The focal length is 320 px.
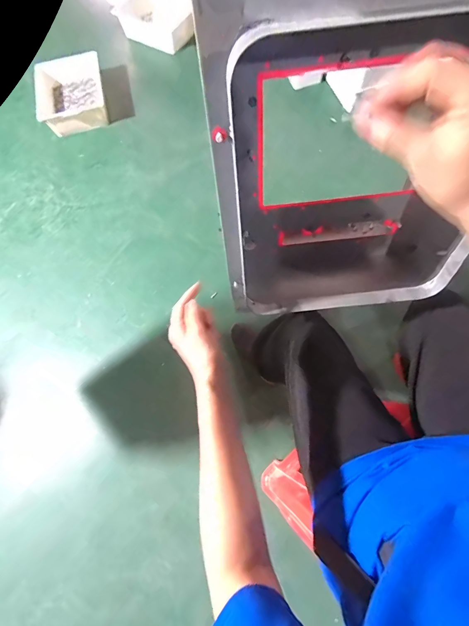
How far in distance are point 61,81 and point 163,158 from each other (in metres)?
0.73

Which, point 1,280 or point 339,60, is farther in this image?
point 1,280

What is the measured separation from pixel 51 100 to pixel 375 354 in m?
1.72

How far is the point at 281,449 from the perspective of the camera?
1.02 meters

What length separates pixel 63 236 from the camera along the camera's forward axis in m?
1.30

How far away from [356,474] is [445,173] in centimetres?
37.8

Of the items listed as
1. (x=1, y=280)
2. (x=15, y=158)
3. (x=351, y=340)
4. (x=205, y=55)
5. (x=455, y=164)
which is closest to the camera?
(x=455, y=164)

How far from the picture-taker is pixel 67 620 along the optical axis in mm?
863

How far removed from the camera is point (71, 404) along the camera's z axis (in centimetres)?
122.5

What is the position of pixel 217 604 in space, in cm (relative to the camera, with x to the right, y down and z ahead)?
(-1.6, 27.7, 30.1)

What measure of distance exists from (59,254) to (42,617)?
3.791ft

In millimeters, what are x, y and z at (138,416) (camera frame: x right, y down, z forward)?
(-309, 335, 1024)

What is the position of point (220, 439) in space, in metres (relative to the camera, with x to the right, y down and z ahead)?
(-0.017, 0.146, 0.368)

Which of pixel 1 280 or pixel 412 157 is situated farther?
pixel 1 280

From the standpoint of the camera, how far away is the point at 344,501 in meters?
0.42

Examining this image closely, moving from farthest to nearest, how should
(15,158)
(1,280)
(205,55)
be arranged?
1. (15,158)
2. (1,280)
3. (205,55)

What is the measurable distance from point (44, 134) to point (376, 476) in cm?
180.6

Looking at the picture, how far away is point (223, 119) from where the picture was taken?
12.40 inches

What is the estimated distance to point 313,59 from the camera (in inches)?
14.65

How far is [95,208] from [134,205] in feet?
0.52

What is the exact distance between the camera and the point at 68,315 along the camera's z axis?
116.2cm

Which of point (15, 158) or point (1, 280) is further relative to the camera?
point (15, 158)

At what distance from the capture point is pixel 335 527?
1.317ft
